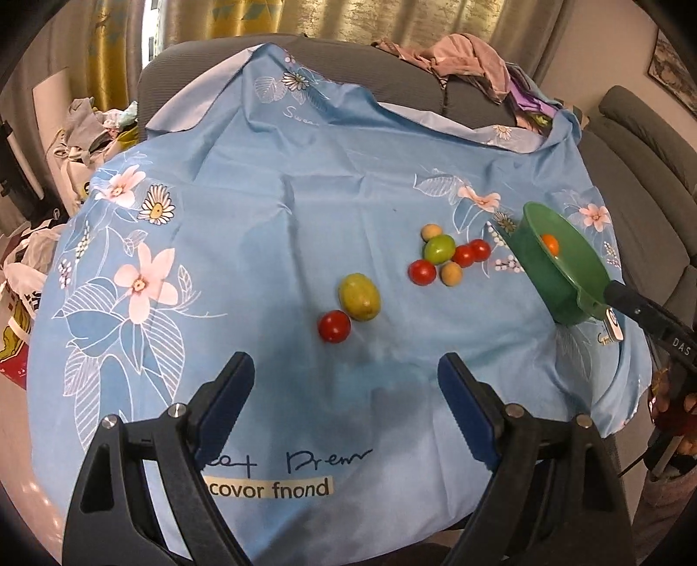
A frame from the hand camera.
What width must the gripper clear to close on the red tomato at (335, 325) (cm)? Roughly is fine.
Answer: 3 cm
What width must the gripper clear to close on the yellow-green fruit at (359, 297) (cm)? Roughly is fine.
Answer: 3 cm
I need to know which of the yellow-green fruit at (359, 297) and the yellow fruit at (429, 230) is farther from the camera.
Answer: the yellow fruit
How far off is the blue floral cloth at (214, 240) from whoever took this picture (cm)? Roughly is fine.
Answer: 26 cm
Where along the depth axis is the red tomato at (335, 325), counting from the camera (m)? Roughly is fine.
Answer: 0.21 m
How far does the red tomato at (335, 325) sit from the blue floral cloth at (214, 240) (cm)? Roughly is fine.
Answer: 16 cm
